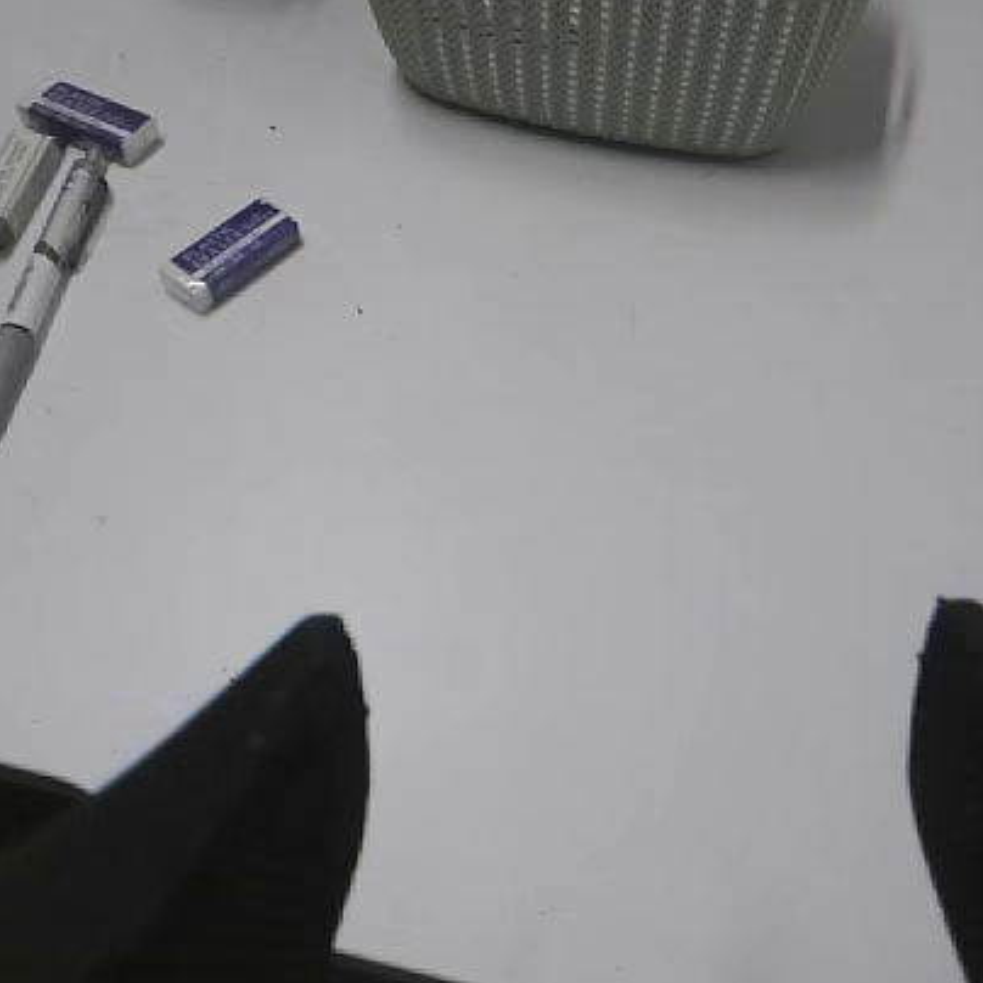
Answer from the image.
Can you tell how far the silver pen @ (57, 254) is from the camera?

0.423 metres.

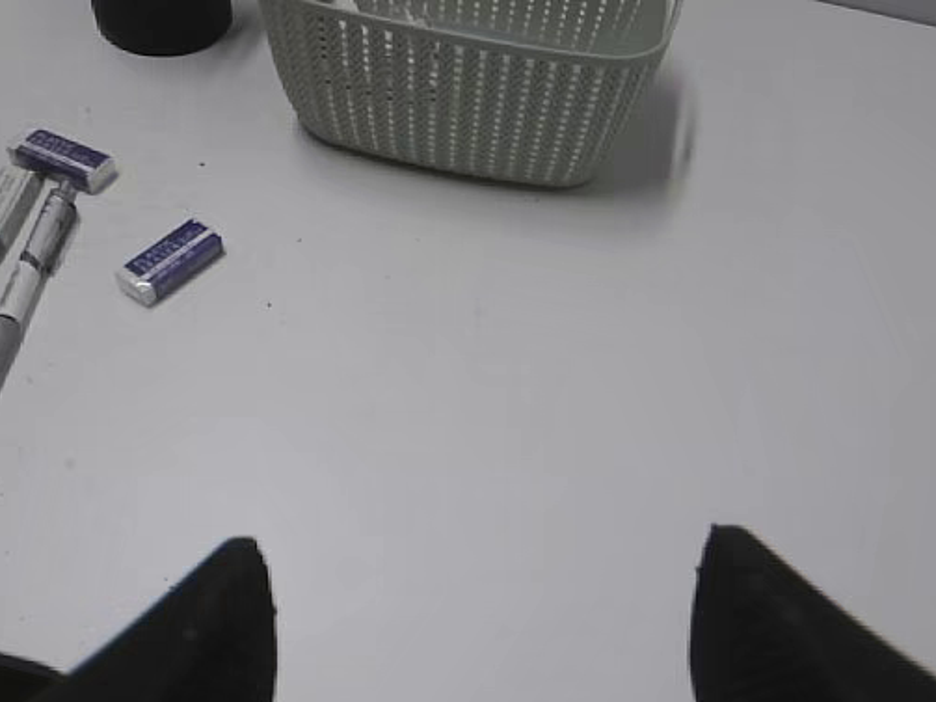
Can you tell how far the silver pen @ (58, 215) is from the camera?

0.441 metres.

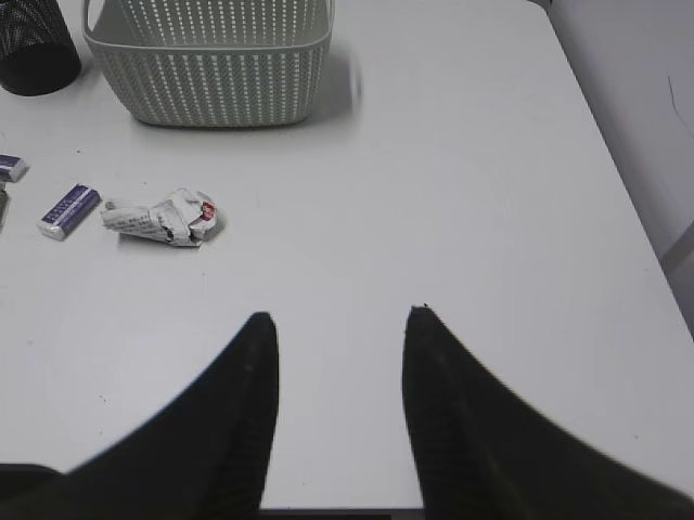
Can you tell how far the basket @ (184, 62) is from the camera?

0.429 metres.

